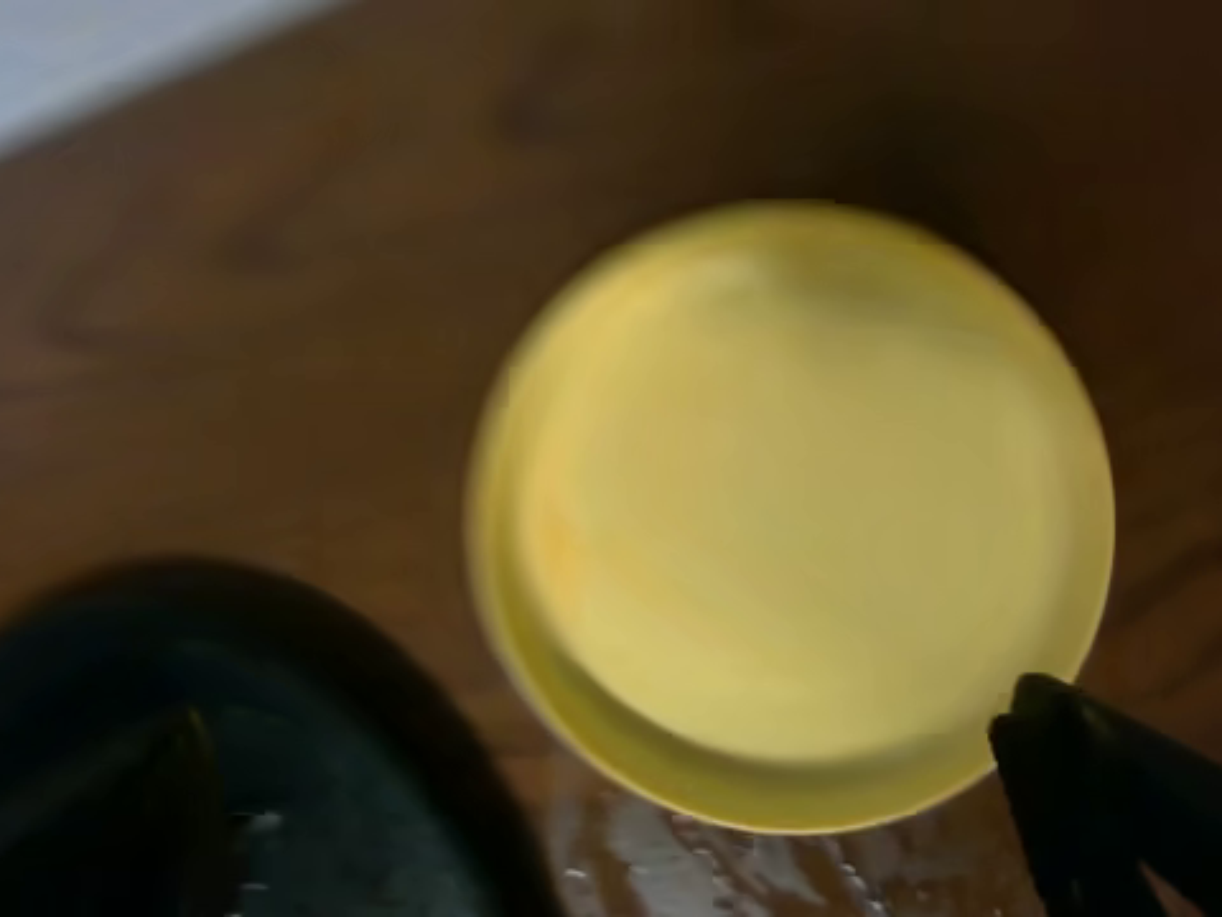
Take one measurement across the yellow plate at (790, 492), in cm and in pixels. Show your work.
True size: about 18.8 cm
Edges: (578, 750), (997, 281)
Size in pixels = sqrt((997 - 578)^2 + (750 - 281)^2) = 629 px
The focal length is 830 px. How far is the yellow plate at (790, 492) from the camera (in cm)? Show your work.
Depth = focal length * true size / size in pixels = 830 * 18.8 / 629 = 24.8 cm
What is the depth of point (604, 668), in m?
0.275
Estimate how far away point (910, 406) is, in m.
0.260
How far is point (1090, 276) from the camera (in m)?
0.258
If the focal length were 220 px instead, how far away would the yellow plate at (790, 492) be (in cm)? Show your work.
Depth = focal length * true size / size in pixels = 220 * 18.8 / 629 = 6.6 cm
